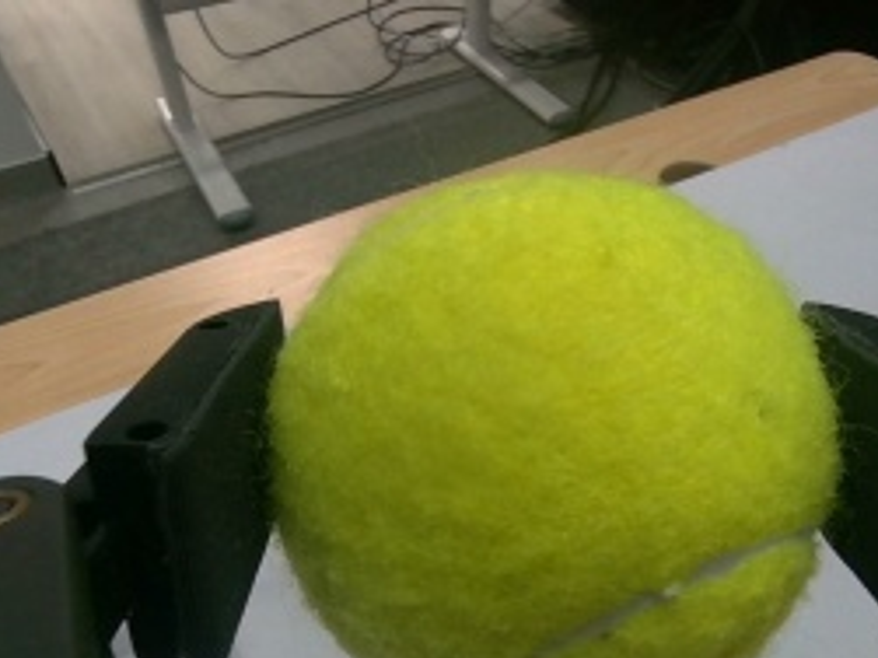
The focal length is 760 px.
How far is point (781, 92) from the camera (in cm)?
58.4
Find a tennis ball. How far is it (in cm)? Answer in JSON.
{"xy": [554, 407], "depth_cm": 7.6}
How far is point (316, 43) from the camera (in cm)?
210.4
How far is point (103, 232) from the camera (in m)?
1.54
